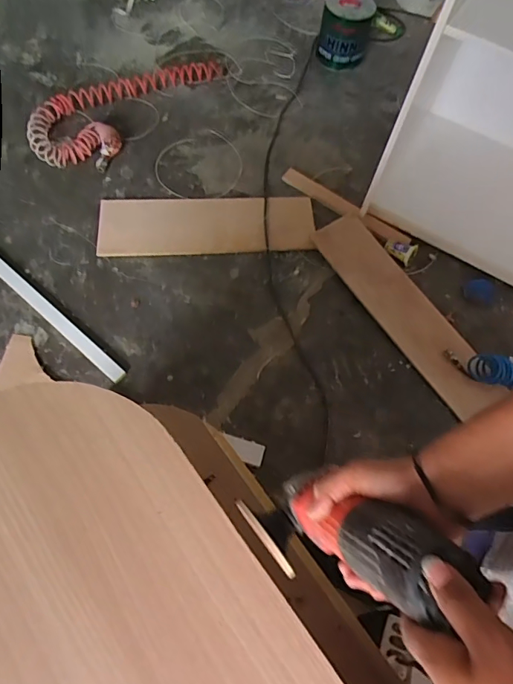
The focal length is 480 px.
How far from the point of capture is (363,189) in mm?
1635

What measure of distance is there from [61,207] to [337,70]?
118.8cm

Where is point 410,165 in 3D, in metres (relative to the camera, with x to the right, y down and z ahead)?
(0.507, -0.583, 1.574)

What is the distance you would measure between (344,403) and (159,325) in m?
0.569

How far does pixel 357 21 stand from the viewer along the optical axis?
177.0 centimetres

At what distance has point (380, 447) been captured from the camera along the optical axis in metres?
1.254

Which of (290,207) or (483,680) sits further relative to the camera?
(290,207)

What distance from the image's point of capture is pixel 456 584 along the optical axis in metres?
0.279

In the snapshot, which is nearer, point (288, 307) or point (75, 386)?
point (75, 386)

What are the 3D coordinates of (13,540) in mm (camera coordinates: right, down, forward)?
(-253, 206, 495)

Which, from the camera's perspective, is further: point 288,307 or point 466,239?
point 466,239

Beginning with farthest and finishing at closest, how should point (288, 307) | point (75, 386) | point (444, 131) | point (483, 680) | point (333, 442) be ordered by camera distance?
point (444, 131), point (288, 307), point (333, 442), point (75, 386), point (483, 680)

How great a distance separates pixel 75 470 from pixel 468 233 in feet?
5.238

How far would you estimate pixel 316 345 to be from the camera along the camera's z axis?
4.594 feet

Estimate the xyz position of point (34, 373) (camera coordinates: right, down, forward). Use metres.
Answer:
(-0.587, 0.084, 1.261)

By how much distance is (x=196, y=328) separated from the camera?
1.370m

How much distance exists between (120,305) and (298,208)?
0.654 m

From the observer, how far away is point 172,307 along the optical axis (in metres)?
1.396

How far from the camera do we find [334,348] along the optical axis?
4.597 feet

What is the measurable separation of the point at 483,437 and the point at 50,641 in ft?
1.442

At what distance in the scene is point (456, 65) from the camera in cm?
117.1

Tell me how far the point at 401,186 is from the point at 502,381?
0.715m

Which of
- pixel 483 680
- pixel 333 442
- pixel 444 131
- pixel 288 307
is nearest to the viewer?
pixel 483 680
